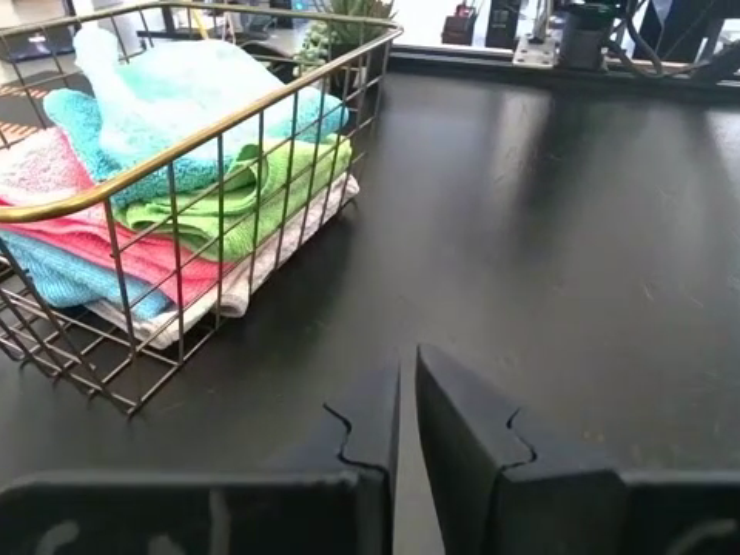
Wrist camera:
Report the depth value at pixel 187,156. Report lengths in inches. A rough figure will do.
10

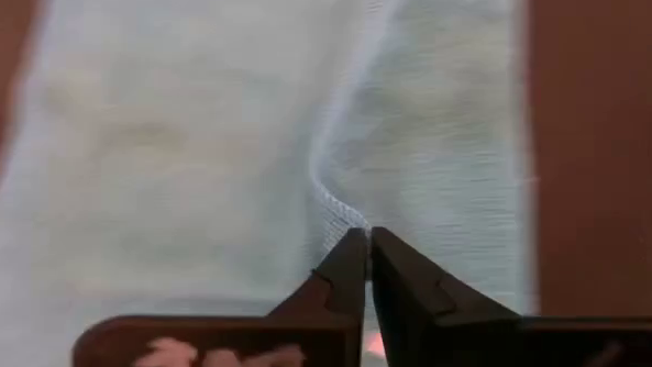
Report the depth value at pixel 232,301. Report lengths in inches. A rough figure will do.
5

